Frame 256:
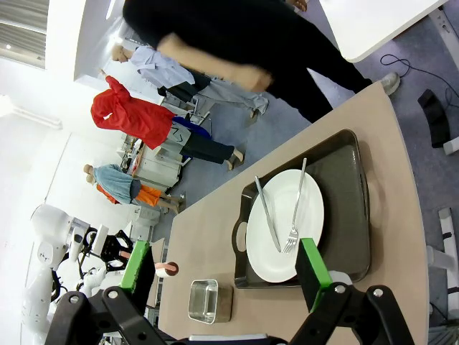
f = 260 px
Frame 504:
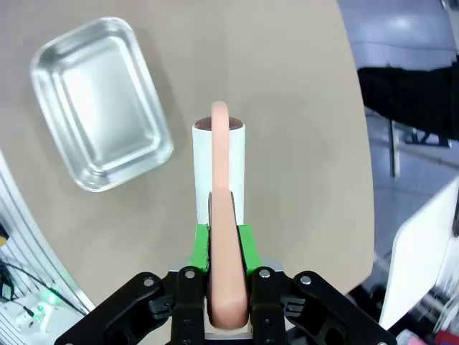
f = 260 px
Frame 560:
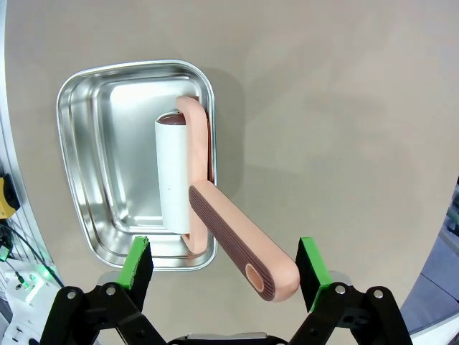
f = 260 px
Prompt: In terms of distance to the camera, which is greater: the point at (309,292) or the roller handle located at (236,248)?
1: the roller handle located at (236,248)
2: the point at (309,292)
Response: 1

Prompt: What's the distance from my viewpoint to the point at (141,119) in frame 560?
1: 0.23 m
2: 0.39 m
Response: 1

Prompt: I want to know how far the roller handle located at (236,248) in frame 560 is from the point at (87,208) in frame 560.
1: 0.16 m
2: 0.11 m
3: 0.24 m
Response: 1

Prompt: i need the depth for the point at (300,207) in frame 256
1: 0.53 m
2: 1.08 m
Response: 1

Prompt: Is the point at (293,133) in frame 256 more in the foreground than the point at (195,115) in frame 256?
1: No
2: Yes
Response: 2

